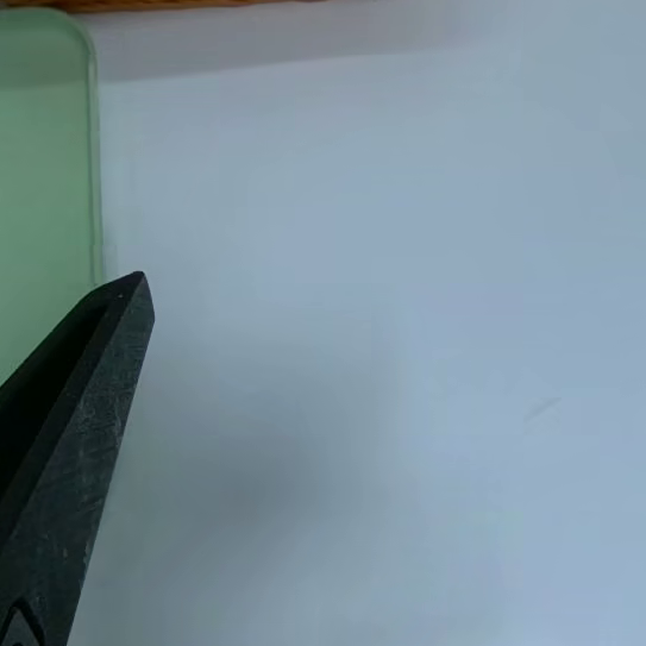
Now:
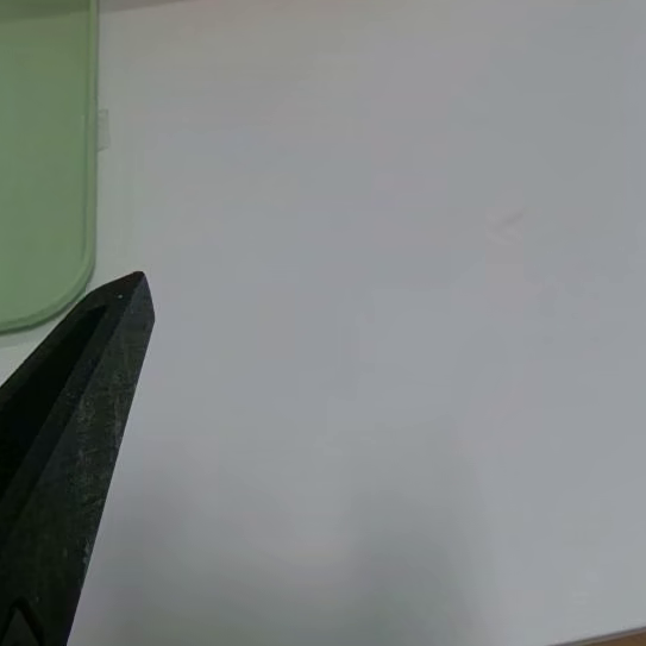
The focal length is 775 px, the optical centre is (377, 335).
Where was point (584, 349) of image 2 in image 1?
[601, 563]
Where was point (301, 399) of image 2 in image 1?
[323, 606]
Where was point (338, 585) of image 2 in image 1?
out of view
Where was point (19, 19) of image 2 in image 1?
[7, 88]
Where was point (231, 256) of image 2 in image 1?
[251, 431]
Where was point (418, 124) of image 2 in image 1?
[449, 271]
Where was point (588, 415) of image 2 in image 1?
[598, 639]
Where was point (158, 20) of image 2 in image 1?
[166, 101]
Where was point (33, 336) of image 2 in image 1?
hidden
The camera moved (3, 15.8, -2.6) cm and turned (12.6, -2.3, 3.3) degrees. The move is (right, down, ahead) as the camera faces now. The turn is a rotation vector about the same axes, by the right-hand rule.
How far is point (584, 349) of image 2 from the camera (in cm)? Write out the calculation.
In image 1: (601, 563)
Lens distortion: small
Without the rotation = (601, 563) rotated by (-12.6, 2.3, -3.3) degrees = (678, 753)
Disparity in y = 753 - 349 = 404 px
Pixels from centre = 753 - 335 = 418 px
Depth = (focal length * move down - pixels from centre * move ahead) / disparity = (775 * 15.8 - 418 * (-2.6)) / 404 = (12245 - (-1086.8)) / 404 = 13331.8 / 404 = 33.0 cm
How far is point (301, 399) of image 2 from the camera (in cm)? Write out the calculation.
In image 1: (323, 606)
Lens distortion: small
Without the rotation = (323, 606) rotated by (-12.6, 2.3, -3.3) degrees = (373, 818)
Disparity in y = 818 - 399 = 419 px
Pixels from centre = 818 - 335 = 483 px
Depth = (focal length * move down - pixels from centre * move ahead) / disparity = (775 * 15.8 - 483 * (-2.6)) / 419 = (12245 - (-1255.8)) / 419 = 13500.8 / 419 = 32.2 cm
